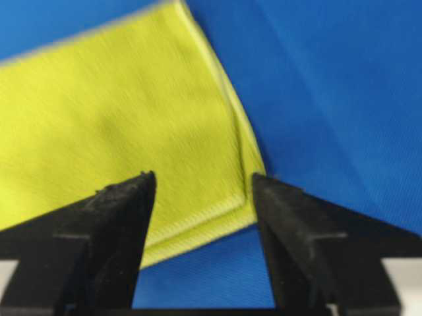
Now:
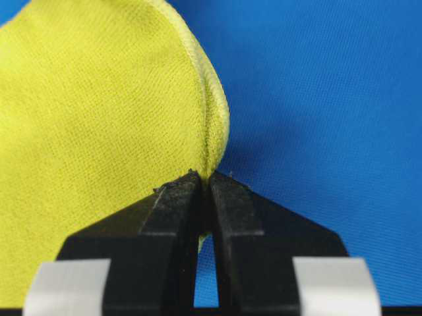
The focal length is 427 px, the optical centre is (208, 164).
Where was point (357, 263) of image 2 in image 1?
on the gripper
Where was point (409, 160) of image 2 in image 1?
out of view
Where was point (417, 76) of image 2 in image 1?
out of view
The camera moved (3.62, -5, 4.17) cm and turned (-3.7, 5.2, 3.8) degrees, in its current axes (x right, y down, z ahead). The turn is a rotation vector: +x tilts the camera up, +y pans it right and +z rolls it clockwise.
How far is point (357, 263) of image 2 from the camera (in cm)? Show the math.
Match in image 1: it moves with the camera, so can't triangulate
Depth ≈ 7.6 cm
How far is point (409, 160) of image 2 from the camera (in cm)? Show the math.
Match in image 1: out of view, so can't triangulate
Depth ≈ 20.3 cm
